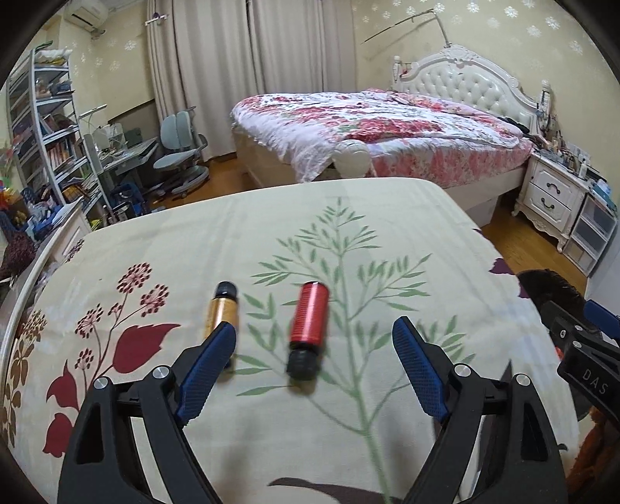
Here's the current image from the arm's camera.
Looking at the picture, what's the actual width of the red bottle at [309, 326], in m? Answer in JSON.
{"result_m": 0.022}

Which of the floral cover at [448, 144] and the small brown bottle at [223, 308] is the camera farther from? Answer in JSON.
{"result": "floral cover"}

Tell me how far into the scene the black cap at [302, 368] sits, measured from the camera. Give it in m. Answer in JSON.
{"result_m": 0.138}

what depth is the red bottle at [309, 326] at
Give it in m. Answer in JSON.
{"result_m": 0.153}

